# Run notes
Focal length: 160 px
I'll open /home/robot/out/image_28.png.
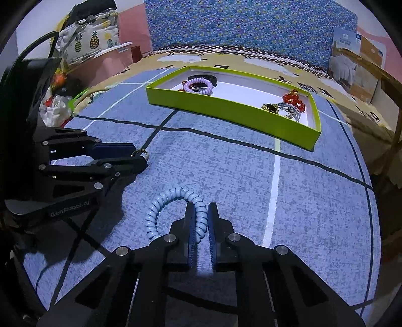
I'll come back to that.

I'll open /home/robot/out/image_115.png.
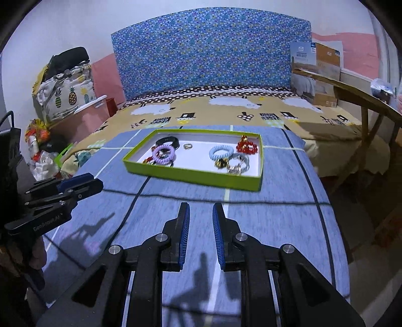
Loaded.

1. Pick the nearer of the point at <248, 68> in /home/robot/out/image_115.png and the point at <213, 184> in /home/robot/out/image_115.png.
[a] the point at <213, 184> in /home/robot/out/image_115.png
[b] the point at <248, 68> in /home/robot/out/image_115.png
a
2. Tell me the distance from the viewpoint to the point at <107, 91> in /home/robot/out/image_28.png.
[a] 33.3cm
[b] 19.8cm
a
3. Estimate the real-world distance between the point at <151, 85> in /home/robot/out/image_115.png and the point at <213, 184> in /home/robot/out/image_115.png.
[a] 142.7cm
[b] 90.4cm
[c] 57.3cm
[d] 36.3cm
a
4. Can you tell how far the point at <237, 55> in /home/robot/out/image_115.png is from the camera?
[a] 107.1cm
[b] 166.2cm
a
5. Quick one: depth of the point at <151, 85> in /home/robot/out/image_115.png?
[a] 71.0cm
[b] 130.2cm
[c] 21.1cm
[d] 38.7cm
b
